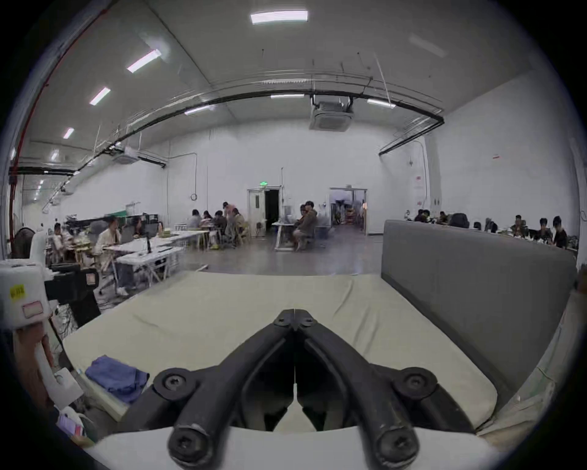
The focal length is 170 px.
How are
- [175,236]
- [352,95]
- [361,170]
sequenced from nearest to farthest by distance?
[175,236], [352,95], [361,170]

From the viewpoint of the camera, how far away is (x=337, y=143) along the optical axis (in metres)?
6.833

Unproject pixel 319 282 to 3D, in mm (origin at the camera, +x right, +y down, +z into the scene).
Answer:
(214, 383, 1378)

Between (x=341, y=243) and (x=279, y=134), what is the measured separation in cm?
533.9

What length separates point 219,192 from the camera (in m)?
7.254

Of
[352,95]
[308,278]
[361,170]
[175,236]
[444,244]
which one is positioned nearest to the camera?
[444,244]

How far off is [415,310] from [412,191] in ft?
27.007

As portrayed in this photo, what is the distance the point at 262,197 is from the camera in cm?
726.8

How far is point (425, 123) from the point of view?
484.8 cm

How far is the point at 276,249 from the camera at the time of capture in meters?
4.784

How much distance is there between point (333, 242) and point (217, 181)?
5.679 meters

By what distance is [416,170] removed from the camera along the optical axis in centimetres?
641.6

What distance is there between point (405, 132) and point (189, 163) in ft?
34.400

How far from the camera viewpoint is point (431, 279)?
75.0 cm

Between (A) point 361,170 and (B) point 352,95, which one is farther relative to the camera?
(A) point 361,170

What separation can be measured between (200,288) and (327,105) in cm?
417.1

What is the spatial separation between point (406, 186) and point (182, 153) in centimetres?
1116.4

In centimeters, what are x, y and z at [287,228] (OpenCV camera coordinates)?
(-15.4, -20.0, 482.2)

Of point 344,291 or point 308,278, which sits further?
point 308,278

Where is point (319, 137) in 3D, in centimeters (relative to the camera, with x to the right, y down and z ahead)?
(115.2, -427.4, 682.5)

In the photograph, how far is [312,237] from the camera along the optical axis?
15.253 feet

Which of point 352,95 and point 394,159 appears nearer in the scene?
point 352,95

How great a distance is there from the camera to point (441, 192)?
562.6cm
